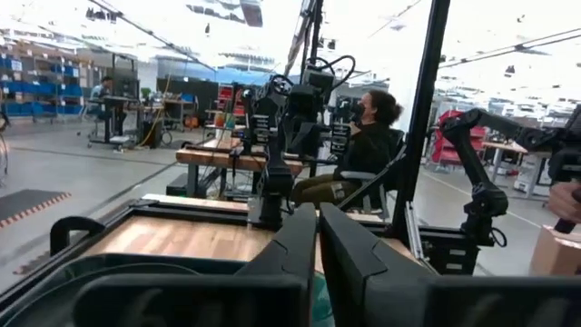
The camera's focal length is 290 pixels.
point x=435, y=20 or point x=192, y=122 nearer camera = Point x=435, y=20
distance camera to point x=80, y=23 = 504 cm
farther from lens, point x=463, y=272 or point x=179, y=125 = Point x=179, y=125
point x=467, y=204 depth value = 87 cm
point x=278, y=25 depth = 503 cm
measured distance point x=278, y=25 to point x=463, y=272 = 505 cm
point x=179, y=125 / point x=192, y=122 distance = 26 cm
